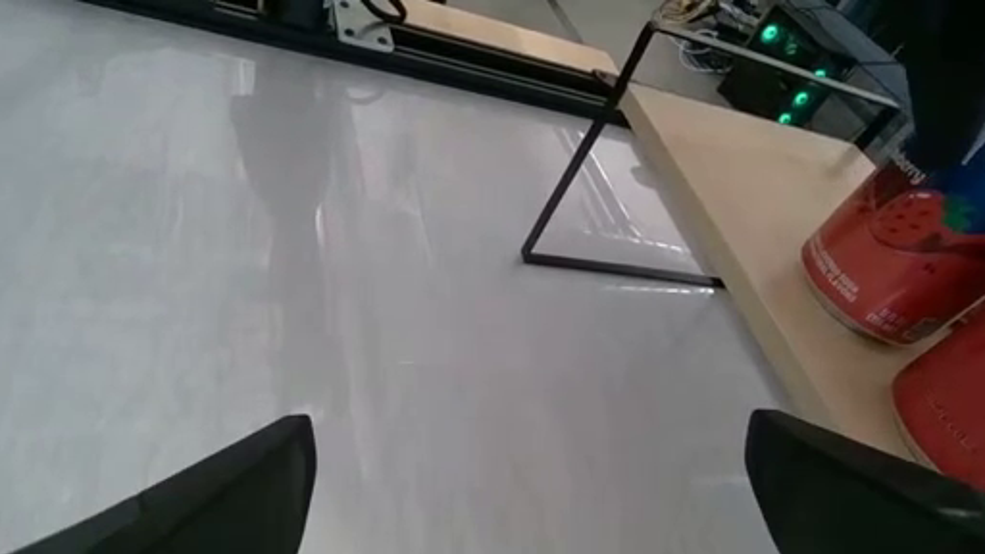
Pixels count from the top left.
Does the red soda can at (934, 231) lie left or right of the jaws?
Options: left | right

right

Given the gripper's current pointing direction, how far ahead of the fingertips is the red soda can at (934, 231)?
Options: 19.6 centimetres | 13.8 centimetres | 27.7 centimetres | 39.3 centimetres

13.8 centimetres

